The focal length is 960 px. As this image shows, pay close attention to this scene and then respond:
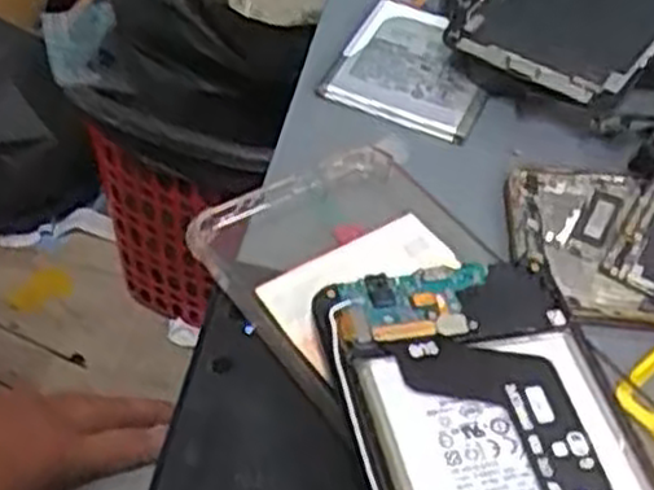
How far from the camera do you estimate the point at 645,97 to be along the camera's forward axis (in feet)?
1.344

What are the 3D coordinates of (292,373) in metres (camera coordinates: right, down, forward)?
(-0.010, 0.037, 0.277)

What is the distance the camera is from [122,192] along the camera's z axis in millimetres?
1030

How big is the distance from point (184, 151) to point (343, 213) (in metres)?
0.588

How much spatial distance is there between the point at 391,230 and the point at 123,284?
948mm

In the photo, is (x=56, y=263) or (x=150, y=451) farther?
(x=56, y=263)

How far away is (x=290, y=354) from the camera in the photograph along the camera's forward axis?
0.919 ft

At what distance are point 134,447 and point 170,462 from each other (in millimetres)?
283

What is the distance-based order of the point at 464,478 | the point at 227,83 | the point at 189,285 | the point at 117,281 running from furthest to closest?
the point at 117,281 > the point at 189,285 > the point at 227,83 > the point at 464,478

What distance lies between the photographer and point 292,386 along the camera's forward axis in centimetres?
27.4

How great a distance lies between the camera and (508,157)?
37.5 centimetres

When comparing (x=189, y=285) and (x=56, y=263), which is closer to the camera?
(x=189, y=285)

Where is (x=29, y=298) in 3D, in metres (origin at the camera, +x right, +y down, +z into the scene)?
(-0.380, 0.069, 1.200)

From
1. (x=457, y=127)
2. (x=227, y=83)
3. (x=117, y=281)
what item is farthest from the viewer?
(x=117, y=281)

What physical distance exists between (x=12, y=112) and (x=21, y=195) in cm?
10.2

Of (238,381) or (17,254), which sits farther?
(17,254)

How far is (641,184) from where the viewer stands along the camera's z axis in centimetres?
36.0

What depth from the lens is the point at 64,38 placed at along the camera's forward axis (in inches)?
37.59

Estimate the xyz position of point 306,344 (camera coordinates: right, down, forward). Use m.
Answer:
(-0.006, 0.029, 0.284)

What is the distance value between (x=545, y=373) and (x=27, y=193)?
0.992 metres

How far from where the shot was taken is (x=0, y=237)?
1.253 meters

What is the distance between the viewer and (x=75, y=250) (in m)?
1.252

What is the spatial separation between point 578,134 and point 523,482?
18.0 centimetres
